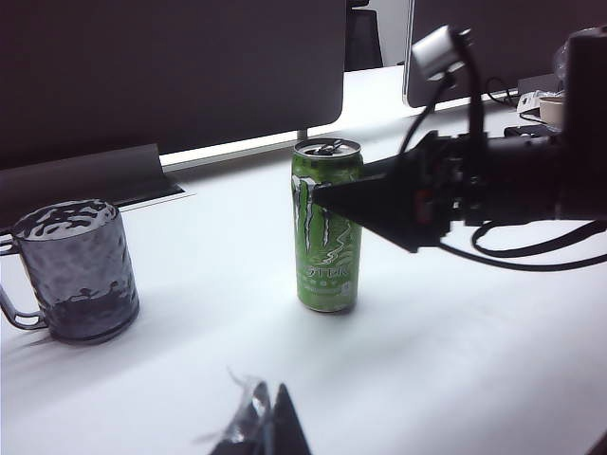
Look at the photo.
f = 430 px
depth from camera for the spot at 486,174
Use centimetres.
27.3 centimetres.
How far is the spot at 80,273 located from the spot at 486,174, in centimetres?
30.1 centimetres.
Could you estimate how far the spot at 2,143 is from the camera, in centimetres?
59.5 centimetres.
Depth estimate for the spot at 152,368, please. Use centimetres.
33.1 centimetres.
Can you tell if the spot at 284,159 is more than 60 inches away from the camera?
No.
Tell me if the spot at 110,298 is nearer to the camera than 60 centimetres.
Yes.
